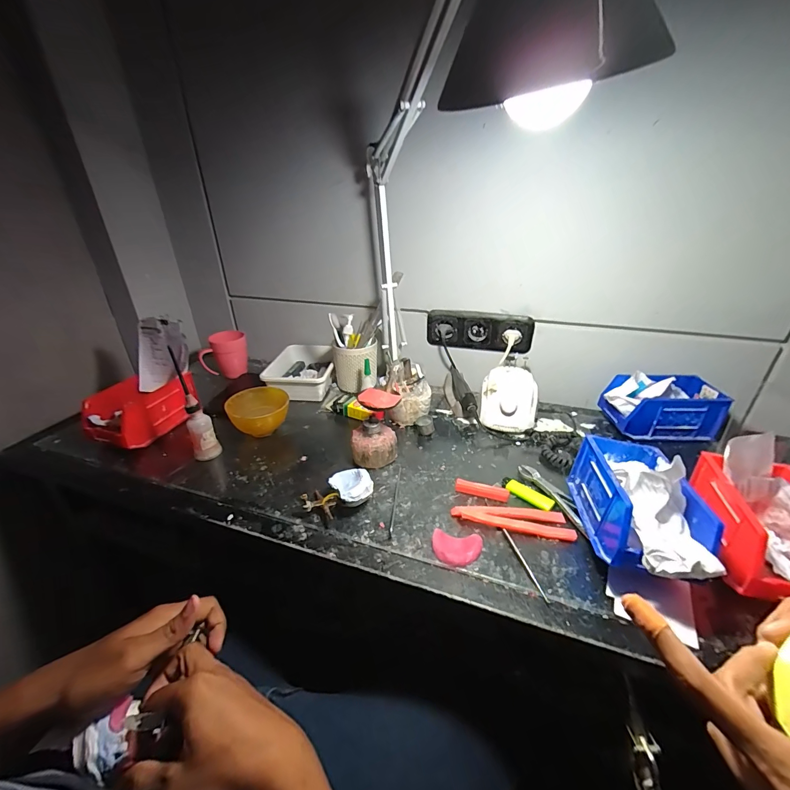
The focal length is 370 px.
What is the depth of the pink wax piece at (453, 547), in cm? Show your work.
Opposite edges: (432, 547), (482, 547)
True span ≈ 6.5 cm
Apparent span = 482 − 432 = 50 px
Depth = focal length × true span ÷ apparent span = 370 × 6.5 ÷ 50 = 48.1 cm
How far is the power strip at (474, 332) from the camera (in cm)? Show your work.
Opposite edges: (427, 326), (533, 335)
True span ≈ 23.3 cm
Apparent span = √((533 − 427)² + (335 − 326)²) = 106 px
Depth = focal length × true span ÷ apparent span = 370 × 23.3 ÷ 106 = 81.3 cm
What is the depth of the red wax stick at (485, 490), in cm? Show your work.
Opposite edges: (454, 485), (509, 496)
True span ≈ 8.5 cm
Apparent span = √((509 − 454)² + (496 − 485)²) = 56 px
Depth = focal length × true span ÷ apparent span = 370 × 8.5 ÷ 56 = 56.2 cm
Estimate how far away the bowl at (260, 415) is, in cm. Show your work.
Opposite edges: (224, 407), (288, 407)
True span ≈ 12.3 cm
Apparent span = 288 − 224 = 64 px
Depth = focal length × true span ÷ apparent span = 370 × 12.3 ÷ 64 = 71.1 cm
